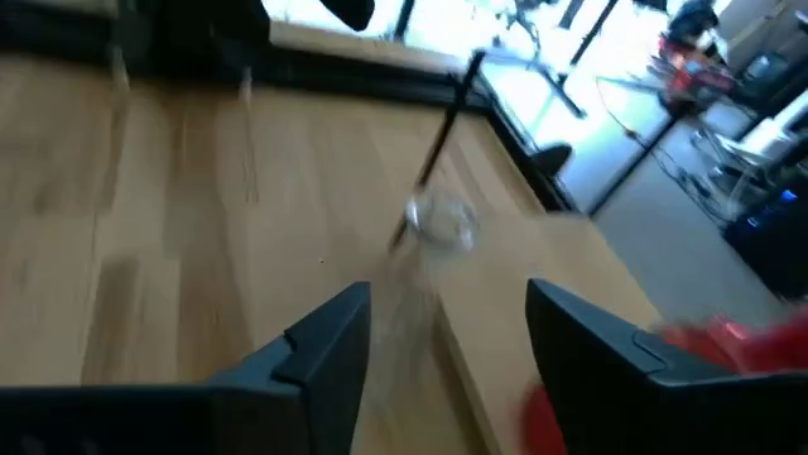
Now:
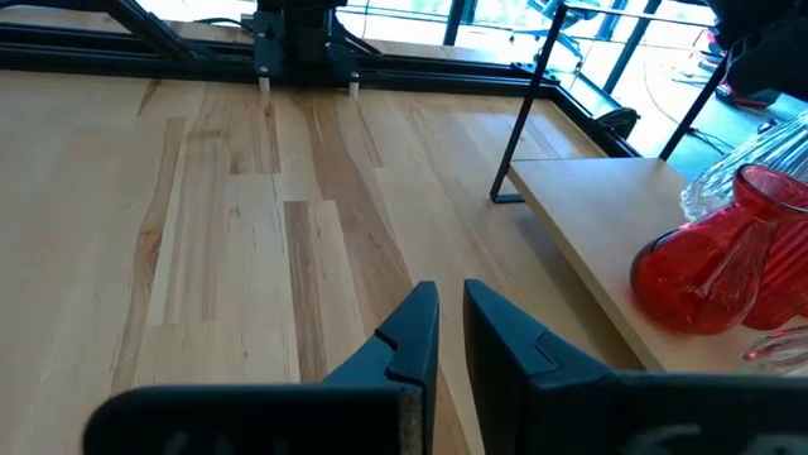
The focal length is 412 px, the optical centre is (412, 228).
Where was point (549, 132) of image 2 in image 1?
[476, 159]
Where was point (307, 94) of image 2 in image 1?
[181, 92]
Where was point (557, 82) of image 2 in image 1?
[494, 99]
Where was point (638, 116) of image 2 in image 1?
[573, 151]
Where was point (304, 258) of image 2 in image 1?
[110, 357]
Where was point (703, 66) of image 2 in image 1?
[653, 71]
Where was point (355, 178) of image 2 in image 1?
[217, 225]
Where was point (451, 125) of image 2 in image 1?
[361, 147]
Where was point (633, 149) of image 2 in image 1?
[563, 195]
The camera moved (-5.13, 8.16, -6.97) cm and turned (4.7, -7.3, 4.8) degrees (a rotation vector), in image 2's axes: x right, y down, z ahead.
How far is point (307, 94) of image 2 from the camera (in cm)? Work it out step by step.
Match in image 1: (181, 92)
Lens distortion: small
With the camera's turn undone = (181, 92) rotated by (-4.7, 7.3, -4.8) degrees = (241, 151)
Parallax in x = 241 - 307 = -66 px
Pixels from centre = 241 - 412 = -171 px
Depth = (focal length * move right - pixels from centre * move ahead) / parallax = (412 * (-5.13) - (-171) * (-6.97)) / (-66) = (-2113.56 - 1191.87) / (-66) = -3305.43 / (-66) = 50.1 cm
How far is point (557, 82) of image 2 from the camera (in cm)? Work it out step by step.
Match in image 1: (494, 99)
Lens distortion: small
With the camera's turn undone = (494, 99) rotated by (-4.7, 7.3, -4.8) degrees = (538, 123)
Parallax in y = 123 - 82 = 41 px
Pixels from centre = 123 - 228 = -105 px
Depth = (focal length * move down - pixels from centre * move ahead) / parallax = (412 * 8.16 - (-105) * (-6.97)) / 41 = (3361.92 - 731.85) / 41 = 2630.07 / 41 = 64.1 cm
